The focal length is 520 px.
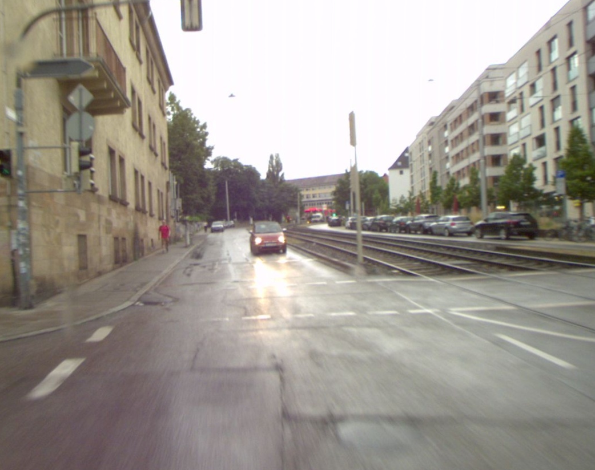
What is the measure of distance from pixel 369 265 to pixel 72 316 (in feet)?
42.3

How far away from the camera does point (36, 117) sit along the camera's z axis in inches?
409

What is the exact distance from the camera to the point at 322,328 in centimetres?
880

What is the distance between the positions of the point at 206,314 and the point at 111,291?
4.02 m

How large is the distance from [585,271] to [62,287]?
14753 mm

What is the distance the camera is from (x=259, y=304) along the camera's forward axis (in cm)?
1126

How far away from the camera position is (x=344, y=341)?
7.94 meters

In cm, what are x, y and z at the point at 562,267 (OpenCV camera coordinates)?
(813, 104, 1753)

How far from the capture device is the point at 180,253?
2685 centimetres

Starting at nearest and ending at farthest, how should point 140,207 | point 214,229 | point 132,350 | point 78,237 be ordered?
point 132,350
point 78,237
point 140,207
point 214,229

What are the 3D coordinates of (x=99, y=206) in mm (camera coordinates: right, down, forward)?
(-6244, -879, 15427)

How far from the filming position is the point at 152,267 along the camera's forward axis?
19.0 meters

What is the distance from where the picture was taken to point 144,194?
25294 mm

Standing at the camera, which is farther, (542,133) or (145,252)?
(542,133)

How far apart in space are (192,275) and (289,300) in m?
6.14

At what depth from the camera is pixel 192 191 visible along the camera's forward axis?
53883mm

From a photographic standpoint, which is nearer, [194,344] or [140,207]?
[194,344]

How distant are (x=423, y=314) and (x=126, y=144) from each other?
1495 centimetres

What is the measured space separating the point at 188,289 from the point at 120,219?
21.4ft

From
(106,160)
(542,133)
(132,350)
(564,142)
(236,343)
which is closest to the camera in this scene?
(132,350)

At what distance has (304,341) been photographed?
783 cm

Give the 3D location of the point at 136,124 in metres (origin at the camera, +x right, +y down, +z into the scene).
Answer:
(-7.33, -4.89, 22.42)

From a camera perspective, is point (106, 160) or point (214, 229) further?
point (214, 229)
